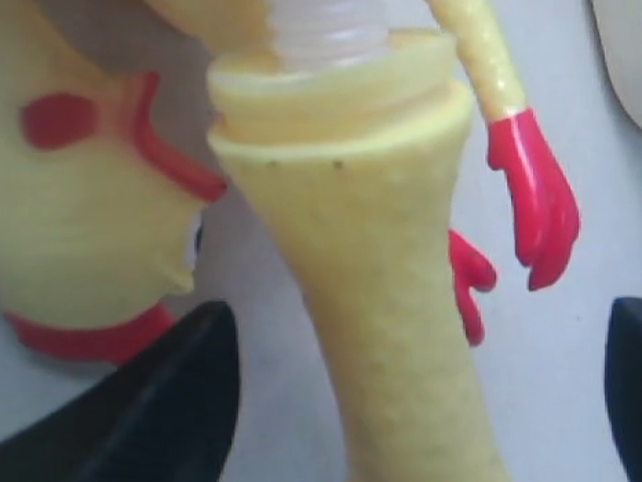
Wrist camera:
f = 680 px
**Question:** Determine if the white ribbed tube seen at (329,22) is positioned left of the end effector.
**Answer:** yes

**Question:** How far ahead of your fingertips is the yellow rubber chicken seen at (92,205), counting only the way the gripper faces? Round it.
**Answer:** ~4 cm

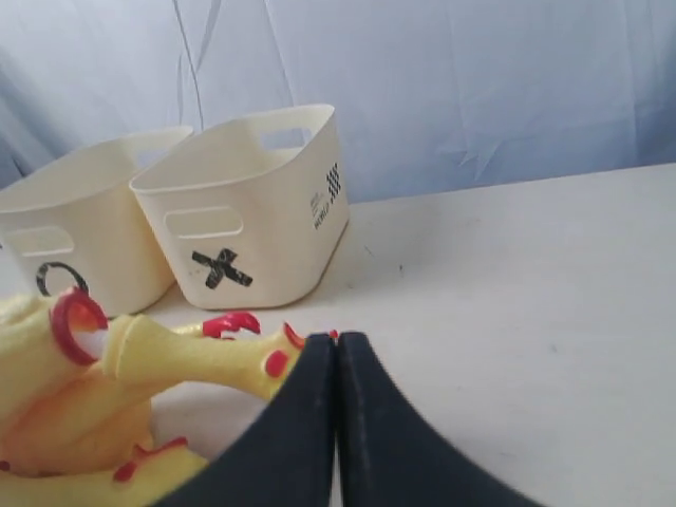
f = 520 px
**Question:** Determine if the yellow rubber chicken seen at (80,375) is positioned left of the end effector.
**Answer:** yes

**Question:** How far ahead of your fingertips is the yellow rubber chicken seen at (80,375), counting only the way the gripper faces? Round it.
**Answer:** ~18 cm

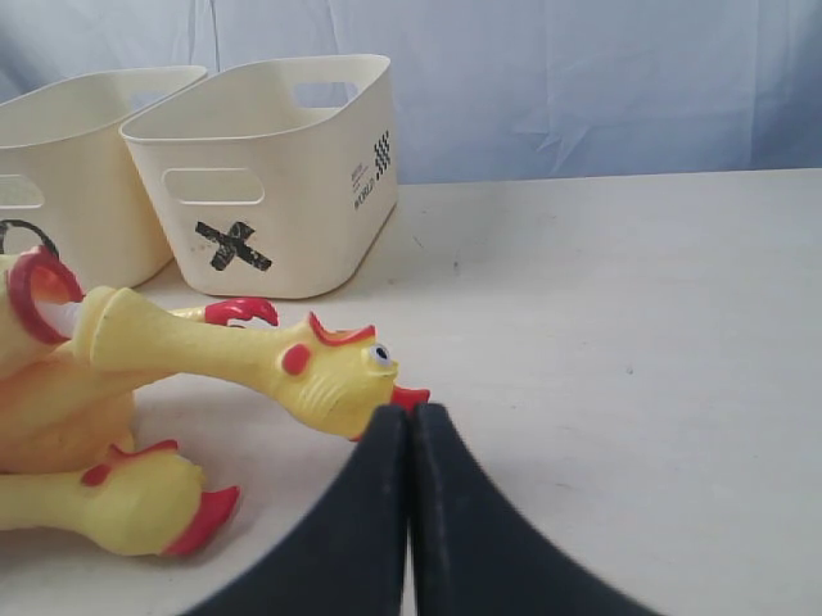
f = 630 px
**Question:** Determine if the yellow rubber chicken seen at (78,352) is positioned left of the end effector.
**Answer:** yes

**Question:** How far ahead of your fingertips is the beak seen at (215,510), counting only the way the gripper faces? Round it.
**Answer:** ~17 cm

